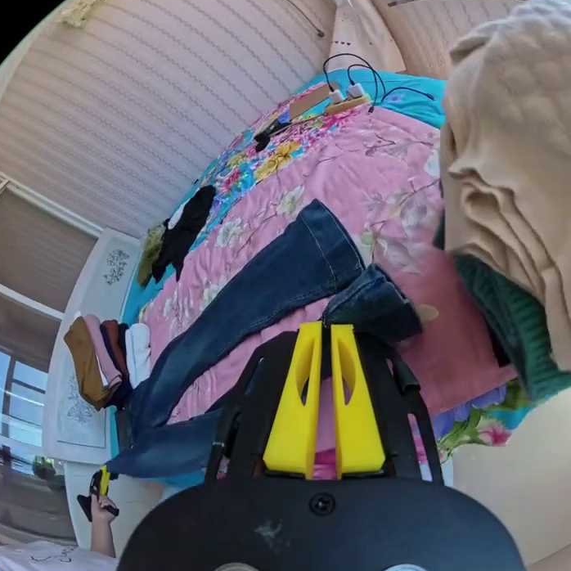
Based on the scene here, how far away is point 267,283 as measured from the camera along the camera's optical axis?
43.9 cm

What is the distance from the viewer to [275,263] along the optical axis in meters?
0.449

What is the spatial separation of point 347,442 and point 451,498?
0.034 metres

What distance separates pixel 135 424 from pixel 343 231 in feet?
2.750

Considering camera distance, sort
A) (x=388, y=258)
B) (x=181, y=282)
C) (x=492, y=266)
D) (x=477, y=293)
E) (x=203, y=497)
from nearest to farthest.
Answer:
1. (x=203, y=497)
2. (x=492, y=266)
3. (x=477, y=293)
4. (x=388, y=258)
5. (x=181, y=282)

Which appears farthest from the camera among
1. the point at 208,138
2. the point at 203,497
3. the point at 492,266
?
the point at 208,138

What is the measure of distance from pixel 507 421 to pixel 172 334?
82.5 cm

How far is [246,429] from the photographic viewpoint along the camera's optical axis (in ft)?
0.208

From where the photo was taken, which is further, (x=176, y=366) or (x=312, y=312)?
(x=176, y=366)

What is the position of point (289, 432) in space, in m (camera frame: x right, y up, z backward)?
(0.000, -0.044, -0.061)

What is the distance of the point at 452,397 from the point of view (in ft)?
0.556

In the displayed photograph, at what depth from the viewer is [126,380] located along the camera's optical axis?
2.179 ft

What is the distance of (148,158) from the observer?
1367mm

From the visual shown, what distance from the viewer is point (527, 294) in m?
0.091

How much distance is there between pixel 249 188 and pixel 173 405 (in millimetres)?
687

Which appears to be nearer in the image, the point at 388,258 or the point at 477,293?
the point at 477,293

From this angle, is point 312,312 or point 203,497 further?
point 312,312

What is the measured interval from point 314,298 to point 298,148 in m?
0.569

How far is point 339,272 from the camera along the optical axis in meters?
0.329

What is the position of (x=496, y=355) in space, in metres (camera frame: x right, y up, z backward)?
(0.200, -0.059, -0.151)

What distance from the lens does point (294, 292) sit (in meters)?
0.372

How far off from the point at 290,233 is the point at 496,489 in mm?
865

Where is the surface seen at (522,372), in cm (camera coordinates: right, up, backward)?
(16.9, -5.5, -9.9)
